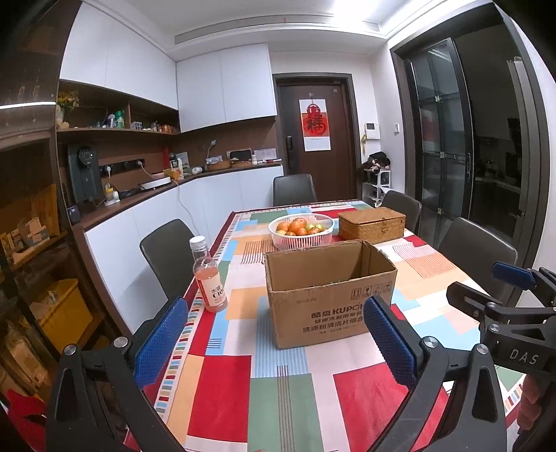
What's the z-distance of the patchwork cloth located at (278,376) from the camera?
[a] 0.850 m
[b] 1.370 m
[c] 0.327 m
[d] 0.527 m
c
What's the z-distance of the pink drink bottle located at (208,277) from the camera?
[a] 0.477 m
[b] 1.836 m
[c] 0.243 m
[d] 0.936 m
a
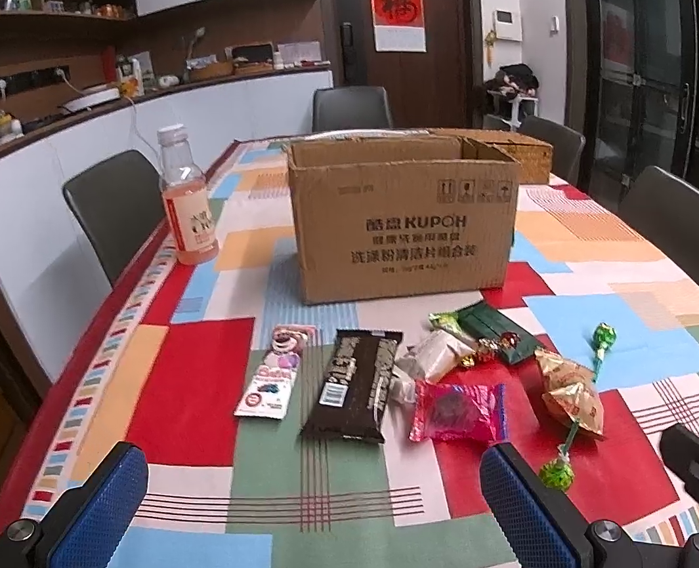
What's the z-distance of the dark chocolate bar located at (350,387) from the camera?
[a] 0.159 m
[b] 0.308 m
b
What's the z-distance of the pink wrapper located at (455,411) from the camera?
[a] 1.283 m
[b] 0.596 m
[c] 2.766 m
[d] 0.276 m
d
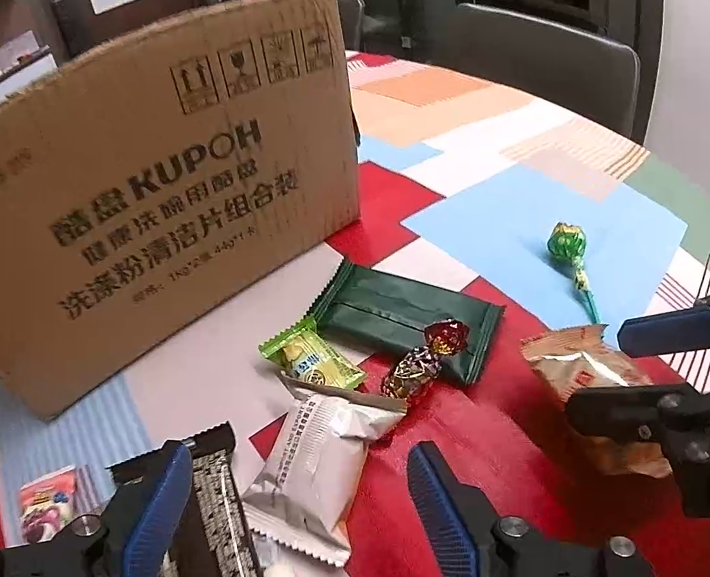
What's the z-distance of the pink snack packet located at (46,508) from the camera?
[a] 0.121 m
[b] 0.078 m
[c] 0.188 m
[d] 0.291 m
a
What's the z-distance of the cardboard box located at (134,188) from the camera?
[a] 0.309 m
[b] 0.147 m
b
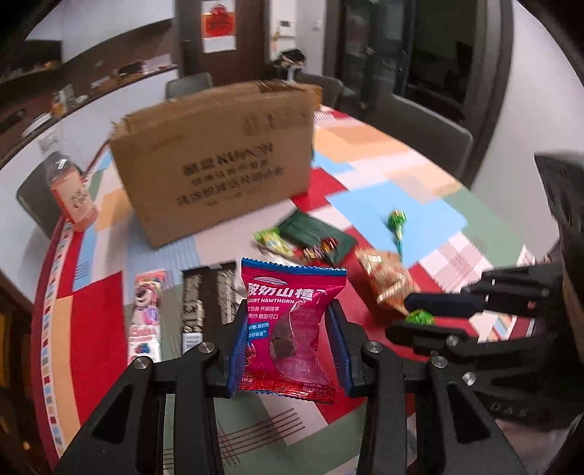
What's the z-distance of the dark striped bar located at (204,303) from the camera?
[a] 0.120 m
[b] 0.193 m
b
What's the z-distance of the pink yogurt hawthorn packet located at (288,325) from the camera?
[a] 0.225 m
[b] 0.880 m
[c] 0.113 m
[d] 0.445 m
c
